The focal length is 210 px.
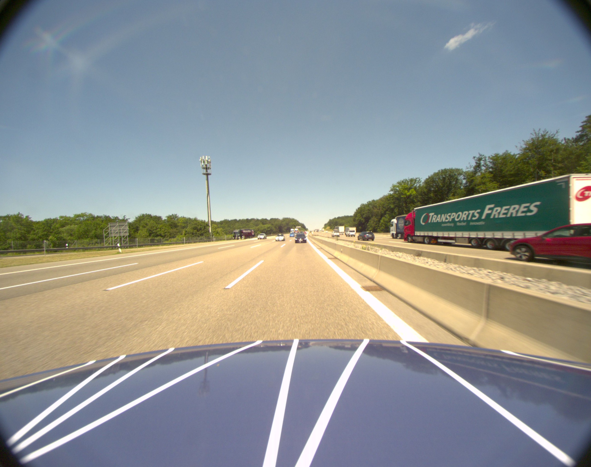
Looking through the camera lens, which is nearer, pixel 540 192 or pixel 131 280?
pixel 131 280

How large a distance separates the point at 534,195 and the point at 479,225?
3908 millimetres

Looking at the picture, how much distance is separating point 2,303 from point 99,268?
259 inches

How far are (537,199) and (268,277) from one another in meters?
15.2

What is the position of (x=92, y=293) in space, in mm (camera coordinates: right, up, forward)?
(-6168, -1735, 6261)

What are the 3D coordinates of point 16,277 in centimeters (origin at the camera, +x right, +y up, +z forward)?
(-1232, -184, 913)

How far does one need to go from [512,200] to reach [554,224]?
8.68 ft

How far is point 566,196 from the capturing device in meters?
10.2

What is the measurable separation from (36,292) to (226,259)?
26.7ft

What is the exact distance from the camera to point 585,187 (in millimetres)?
9522

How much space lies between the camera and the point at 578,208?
9.77 metres

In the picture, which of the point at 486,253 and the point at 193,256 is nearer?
the point at 486,253

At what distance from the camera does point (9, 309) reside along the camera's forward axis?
504 cm

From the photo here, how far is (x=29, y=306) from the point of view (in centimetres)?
518

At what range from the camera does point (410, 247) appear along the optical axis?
20.1 m

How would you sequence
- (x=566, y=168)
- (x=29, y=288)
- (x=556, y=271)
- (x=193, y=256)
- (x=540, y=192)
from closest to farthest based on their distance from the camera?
(x=29, y=288) < (x=556, y=271) < (x=540, y=192) < (x=193, y=256) < (x=566, y=168)

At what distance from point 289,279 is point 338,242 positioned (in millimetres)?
12817

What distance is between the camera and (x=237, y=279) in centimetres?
766

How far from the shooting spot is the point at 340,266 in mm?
10015

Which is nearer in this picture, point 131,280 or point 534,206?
point 131,280

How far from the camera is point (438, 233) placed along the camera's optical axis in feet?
65.1

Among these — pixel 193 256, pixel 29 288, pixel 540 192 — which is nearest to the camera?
pixel 29 288

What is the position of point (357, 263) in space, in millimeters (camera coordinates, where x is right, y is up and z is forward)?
(2390, -1065, 8139)
